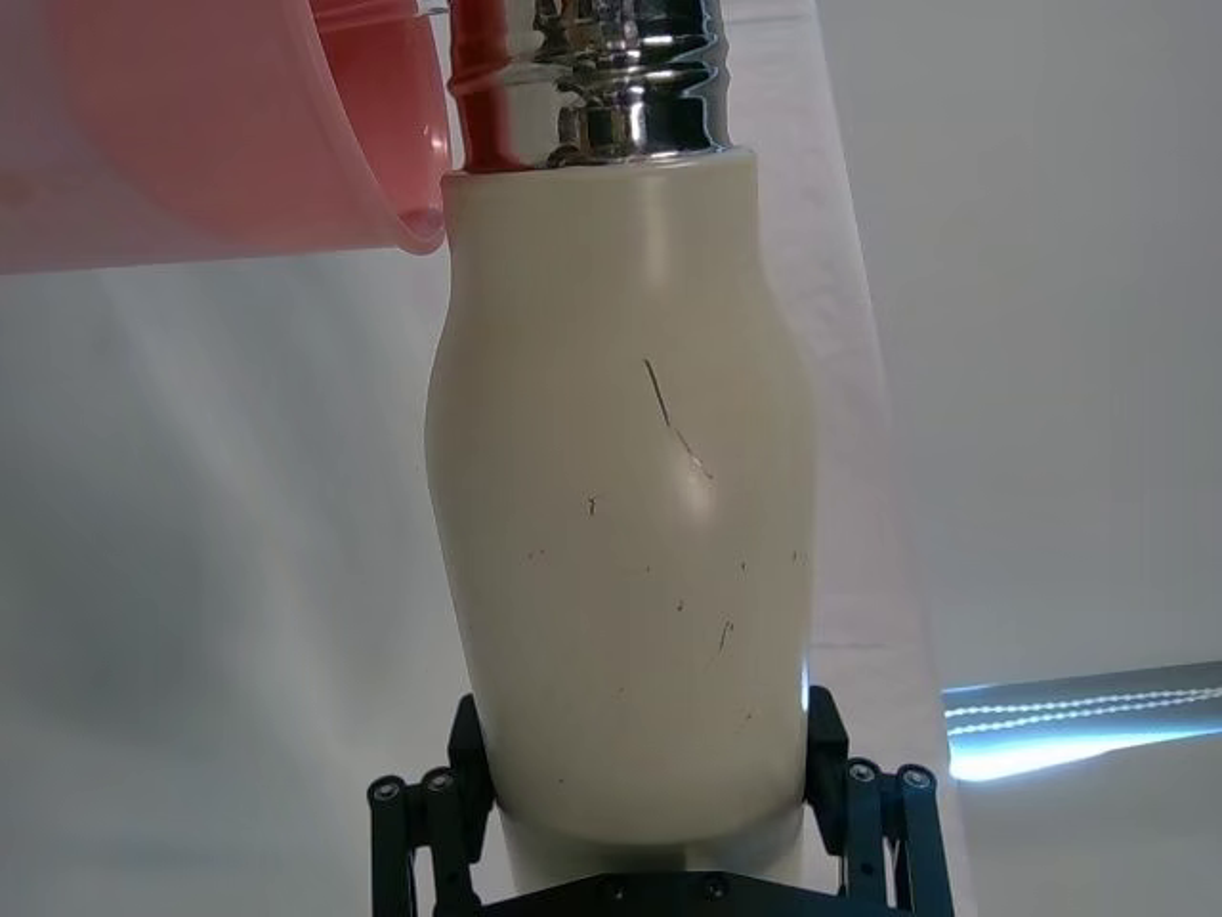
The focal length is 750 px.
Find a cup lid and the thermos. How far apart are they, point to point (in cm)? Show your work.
Cup lid: at (212, 136), depth ≈ 8.8 cm
Thermos: at (627, 516), depth ≈ 10.7 cm
Gap across the image ≈ 6.7 cm
Depth gap = 10.7 − 8.8 = 1.9 cm
Straight-line distance = √(gap across the image² + depth gap²) = √(6.7² + 1.9²) = 7.0 cm
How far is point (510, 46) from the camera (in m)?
0.10
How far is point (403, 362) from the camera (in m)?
0.36
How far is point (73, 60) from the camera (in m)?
0.08
